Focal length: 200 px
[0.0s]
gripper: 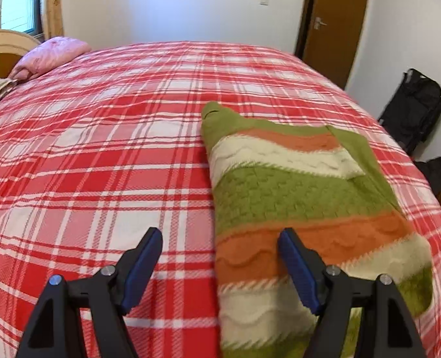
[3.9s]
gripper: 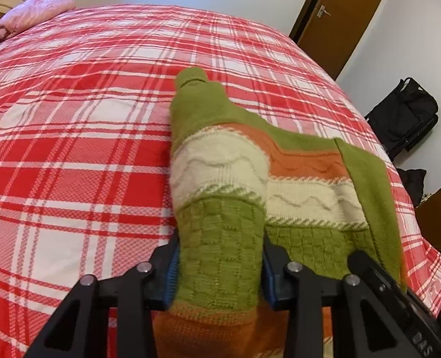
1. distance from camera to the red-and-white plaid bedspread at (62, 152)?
14.7 cm.
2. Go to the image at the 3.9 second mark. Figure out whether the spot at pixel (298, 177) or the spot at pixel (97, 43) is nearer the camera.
The spot at pixel (298, 177).
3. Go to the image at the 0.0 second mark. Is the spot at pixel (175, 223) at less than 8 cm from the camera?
No.
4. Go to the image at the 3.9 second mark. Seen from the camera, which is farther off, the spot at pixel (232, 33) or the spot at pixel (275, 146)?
The spot at pixel (232, 33).
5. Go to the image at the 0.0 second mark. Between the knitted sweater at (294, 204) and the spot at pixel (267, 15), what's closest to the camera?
The knitted sweater at (294, 204).
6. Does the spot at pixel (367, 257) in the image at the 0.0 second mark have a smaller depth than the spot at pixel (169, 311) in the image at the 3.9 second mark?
No.
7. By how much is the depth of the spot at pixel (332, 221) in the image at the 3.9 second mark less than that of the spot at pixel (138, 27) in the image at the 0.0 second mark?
136.3 cm.
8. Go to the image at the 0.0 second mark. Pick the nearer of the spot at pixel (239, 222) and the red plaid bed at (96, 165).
The spot at pixel (239, 222).
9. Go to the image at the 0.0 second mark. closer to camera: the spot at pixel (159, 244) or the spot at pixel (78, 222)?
The spot at pixel (159, 244).
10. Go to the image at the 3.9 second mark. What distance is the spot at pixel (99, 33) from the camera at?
34.3 cm.
